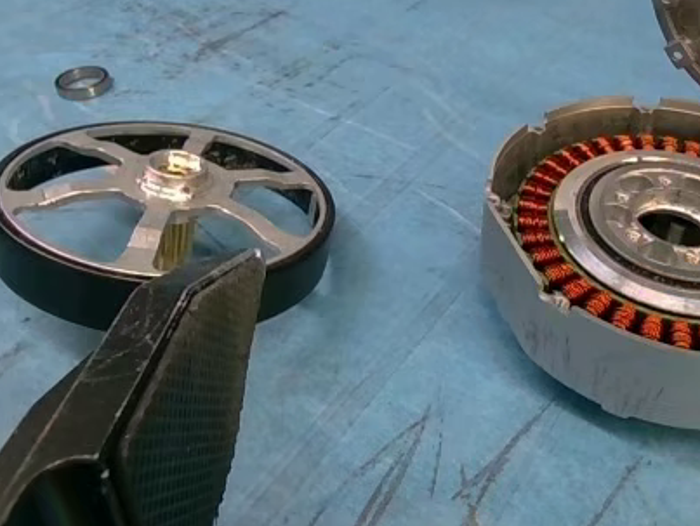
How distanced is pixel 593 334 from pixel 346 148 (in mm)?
120

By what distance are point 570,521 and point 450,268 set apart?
2.89 inches

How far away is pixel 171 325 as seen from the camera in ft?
0.252

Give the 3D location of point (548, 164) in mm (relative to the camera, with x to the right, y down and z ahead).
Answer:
(51, -25, 173)

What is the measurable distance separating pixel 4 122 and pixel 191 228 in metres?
0.125

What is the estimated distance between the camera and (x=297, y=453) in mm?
152

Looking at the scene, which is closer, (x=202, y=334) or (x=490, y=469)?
(x=202, y=334)

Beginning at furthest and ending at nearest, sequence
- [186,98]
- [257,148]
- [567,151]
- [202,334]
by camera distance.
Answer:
1. [186,98]
2. [257,148]
3. [567,151]
4. [202,334]

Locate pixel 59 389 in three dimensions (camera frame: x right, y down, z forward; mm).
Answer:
(-28, 12, 70)

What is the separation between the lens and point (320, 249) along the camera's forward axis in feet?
0.569

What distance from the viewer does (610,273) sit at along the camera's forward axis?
0.145m

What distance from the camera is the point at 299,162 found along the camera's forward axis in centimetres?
20.4

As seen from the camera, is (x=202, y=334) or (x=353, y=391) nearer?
(x=202, y=334)

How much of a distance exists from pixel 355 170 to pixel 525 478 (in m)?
0.114

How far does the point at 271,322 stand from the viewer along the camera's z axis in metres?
0.178

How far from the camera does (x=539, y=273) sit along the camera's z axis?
147 millimetres

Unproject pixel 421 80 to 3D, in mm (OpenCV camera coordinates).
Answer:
(28, -71, 263)

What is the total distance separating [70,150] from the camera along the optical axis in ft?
0.617

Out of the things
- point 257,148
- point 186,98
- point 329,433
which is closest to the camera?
point 329,433

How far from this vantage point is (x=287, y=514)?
143 millimetres

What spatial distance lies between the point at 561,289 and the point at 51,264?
109 mm

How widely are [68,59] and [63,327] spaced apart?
15.4 cm
